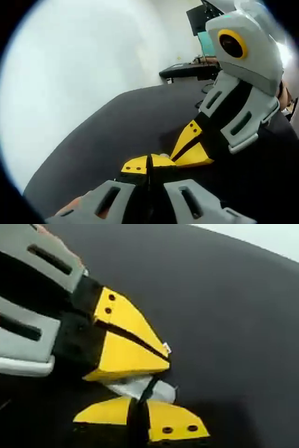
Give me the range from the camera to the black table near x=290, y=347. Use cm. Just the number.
20.0
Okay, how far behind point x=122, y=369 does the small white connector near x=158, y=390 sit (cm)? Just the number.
2.4
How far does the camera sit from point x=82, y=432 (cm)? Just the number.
8.2
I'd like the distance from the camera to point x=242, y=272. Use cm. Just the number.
30.0
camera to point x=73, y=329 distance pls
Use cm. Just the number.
11.3
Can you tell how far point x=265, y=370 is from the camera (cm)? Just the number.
17.7
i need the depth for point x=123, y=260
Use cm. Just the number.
27.6
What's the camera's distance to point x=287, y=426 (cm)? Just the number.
13.9
